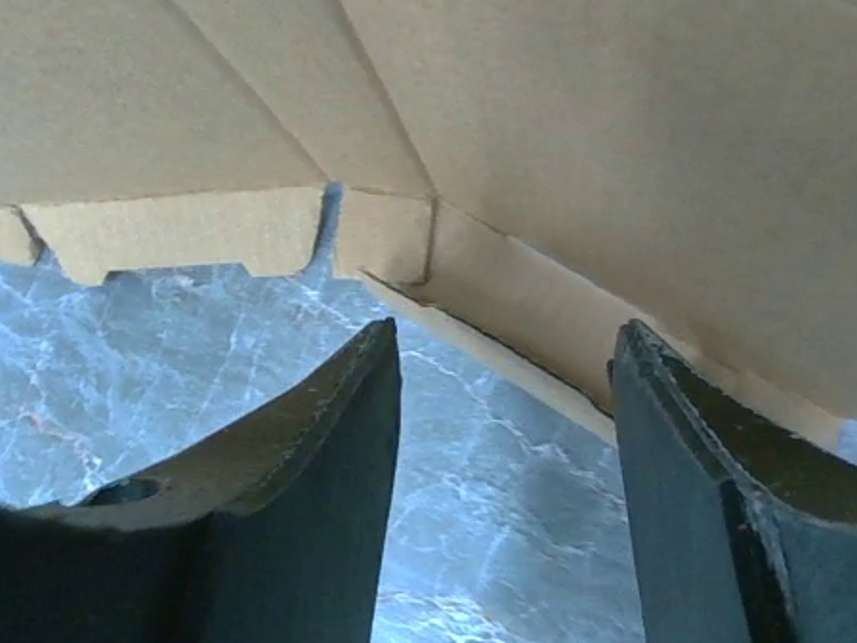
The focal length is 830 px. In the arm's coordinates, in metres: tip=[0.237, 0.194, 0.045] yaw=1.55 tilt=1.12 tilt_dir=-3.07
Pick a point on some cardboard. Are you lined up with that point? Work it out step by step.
Cardboard: pixel (665, 71)
Going straight down, the gripper lands at: (536, 356)
Offset right in the picture ≈ 0.030 m
Offset up in the picture ≈ 0.023 m
Picture right, in the arm's axes = (cos(yaw), sin(yaw)) = (cos(1.55), sin(1.55)) = (0.021, 1.000)
Picture up, in the arm's axes = (-sin(yaw), cos(yaw)) = (-1.000, 0.021)
Move = offset right · picture right + offset up · picture up = 0.030 · (0.021, 1.000) + 0.023 · (-1.000, 0.021) = (-0.022, 0.030) m
Target = tip + move = (0.237, 0.194) + (-0.022, 0.030) = (0.215, 0.224) m
Distance to move = √((-0.022)² + 0.030²) = 0.037 m
Lined up (within 0.02 m)? 0.037 ≥ 0.02, so no
